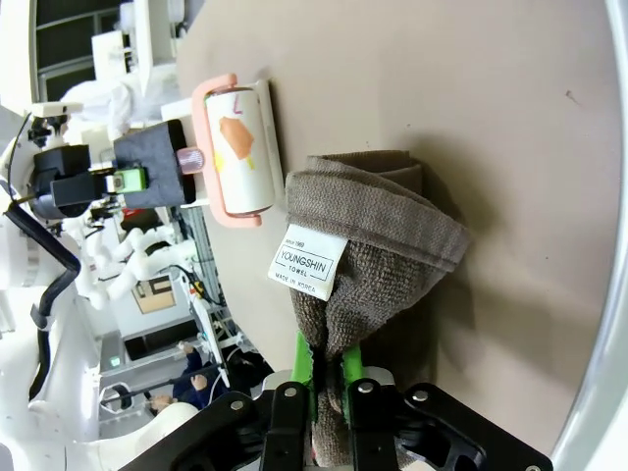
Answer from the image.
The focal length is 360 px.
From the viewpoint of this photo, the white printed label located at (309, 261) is 12.1 cm away.
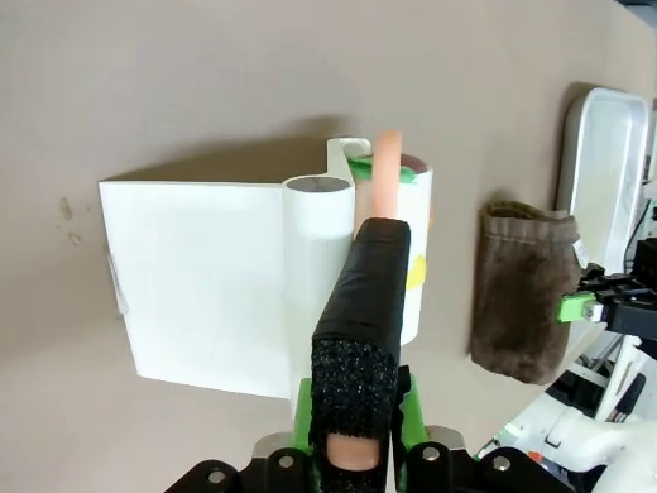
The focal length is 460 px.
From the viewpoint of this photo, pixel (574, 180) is 42.7 cm away.
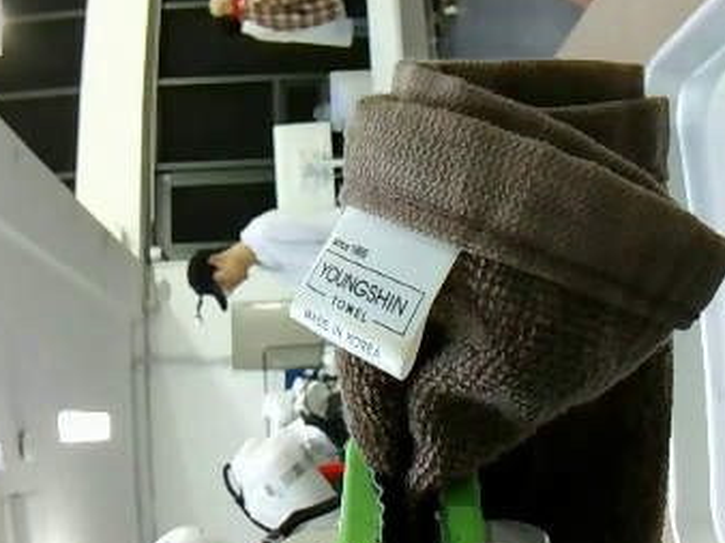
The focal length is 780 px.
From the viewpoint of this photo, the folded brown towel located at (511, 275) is 10.8 cm away.
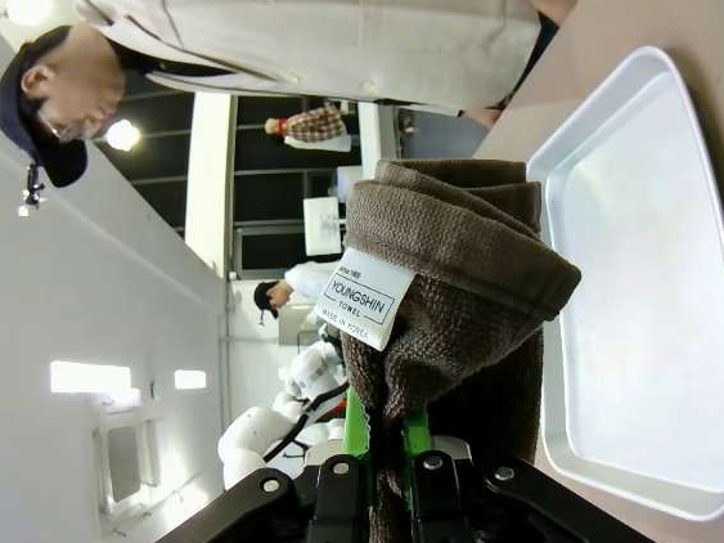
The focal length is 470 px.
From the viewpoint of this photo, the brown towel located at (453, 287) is 10.5 cm away.
